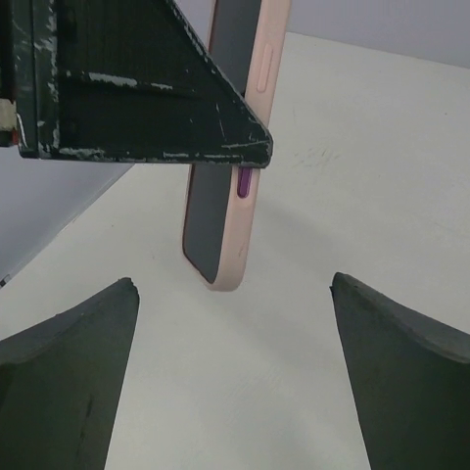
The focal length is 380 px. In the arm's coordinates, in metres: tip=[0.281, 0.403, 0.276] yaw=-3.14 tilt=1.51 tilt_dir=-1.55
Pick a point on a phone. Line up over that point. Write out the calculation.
Phone: at (247, 31)
Going straight down, the gripper lands at: (316, 417)
Error right in the image: about 0.021 m, after correcting for the viewing angle (in raw pixels, the point is left of the landing spot)
Error up in the image: about 0.085 m
Image right, in the arm's axes = (cos(yaw), sin(yaw)) = (cos(-3.14), sin(-3.14)) = (-1.000, -0.002)
Image up, in the arm's axes = (-sin(yaw), cos(yaw)) = (0.002, -1.000)
Move = error right * image right + error up * image up = 0.021 * (-1.000, -0.002) + 0.085 * (0.002, -1.000) = (-0.021, -0.085) m
Target = tip + move = (0.281, 0.403) + (-0.021, -0.085) = (0.260, 0.318) m
Length of the move = sqrt((-0.021)^2 + (-0.085)^2) = 0.088 m
Already lined up (within 0.02 m)? 0.088 >= 0.02, so no
